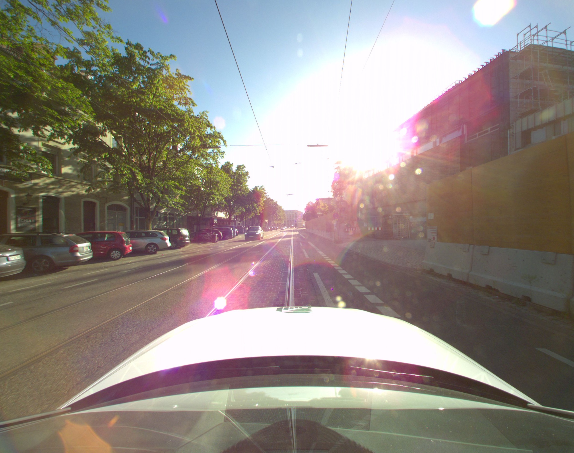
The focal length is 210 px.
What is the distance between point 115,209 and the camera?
18.6 m

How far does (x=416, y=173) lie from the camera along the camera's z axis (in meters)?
35.2

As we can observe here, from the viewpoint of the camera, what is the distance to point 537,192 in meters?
4.12

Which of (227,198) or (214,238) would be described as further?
(227,198)

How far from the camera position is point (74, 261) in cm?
862

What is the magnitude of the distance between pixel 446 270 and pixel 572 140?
389cm

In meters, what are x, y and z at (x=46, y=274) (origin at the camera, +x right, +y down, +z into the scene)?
(-8.54, 1.70, 7.50)

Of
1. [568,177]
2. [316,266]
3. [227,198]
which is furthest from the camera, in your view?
[227,198]

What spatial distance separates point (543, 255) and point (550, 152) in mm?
1856

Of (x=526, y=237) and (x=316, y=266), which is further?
(x=316, y=266)

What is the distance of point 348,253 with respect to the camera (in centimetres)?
1258

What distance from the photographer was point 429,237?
7484mm

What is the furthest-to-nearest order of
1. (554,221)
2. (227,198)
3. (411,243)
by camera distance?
1. (227,198)
2. (411,243)
3. (554,221)

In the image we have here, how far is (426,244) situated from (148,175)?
17.0 m

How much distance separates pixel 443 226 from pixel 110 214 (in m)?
23.0

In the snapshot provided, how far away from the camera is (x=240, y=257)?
1068 centimetres

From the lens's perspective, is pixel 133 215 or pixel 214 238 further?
pixel 214 238

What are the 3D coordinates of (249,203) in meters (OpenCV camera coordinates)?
(-7.02, -3.73, 36.60)

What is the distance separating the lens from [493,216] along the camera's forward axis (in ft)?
16.6

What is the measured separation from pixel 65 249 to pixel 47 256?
1.84ft

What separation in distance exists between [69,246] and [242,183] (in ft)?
79.8

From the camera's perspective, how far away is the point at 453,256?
6.28 metres

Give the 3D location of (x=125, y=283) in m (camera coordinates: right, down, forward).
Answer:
(-4.54, 1.57, 5.88)
